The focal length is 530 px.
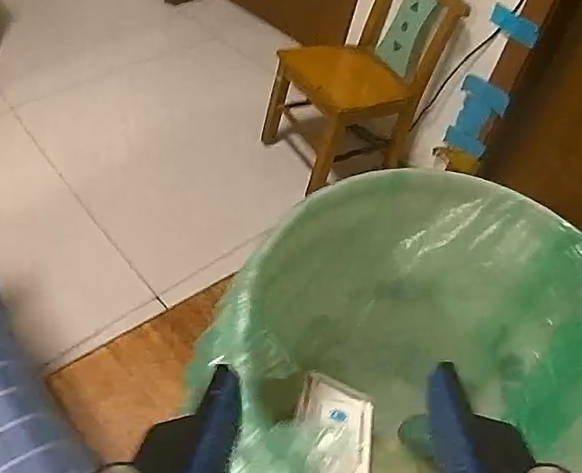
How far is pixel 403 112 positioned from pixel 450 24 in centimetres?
25.0

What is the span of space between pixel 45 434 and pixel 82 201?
3.531 feet

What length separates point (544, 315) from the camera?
0.289m

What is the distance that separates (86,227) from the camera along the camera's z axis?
109.8cm

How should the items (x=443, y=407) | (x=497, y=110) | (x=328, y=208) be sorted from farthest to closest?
(x=497, y=110), (x=328, y=208), (x=443, y=407)

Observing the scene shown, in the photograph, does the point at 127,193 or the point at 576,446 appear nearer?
the point at 576,446

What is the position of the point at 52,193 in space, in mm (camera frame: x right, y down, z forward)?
(-555, -100, 1144)

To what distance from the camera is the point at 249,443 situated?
0.155 meters

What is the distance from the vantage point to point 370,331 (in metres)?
0.320

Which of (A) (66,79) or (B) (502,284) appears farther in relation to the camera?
(A) (66,79)

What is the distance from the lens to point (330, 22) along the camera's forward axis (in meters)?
1.622

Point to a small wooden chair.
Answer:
(361, 76)

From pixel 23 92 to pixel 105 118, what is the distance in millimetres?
299

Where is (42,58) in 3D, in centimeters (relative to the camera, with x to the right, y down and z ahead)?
(-79.8, -56.2, 149.6)

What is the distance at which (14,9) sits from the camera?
1.688m

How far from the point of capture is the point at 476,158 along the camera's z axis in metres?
1.228

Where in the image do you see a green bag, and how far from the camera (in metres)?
(552, 258), 0.274 metres

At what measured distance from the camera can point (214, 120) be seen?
1.419 meters

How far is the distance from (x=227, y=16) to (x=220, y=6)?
9.5cm
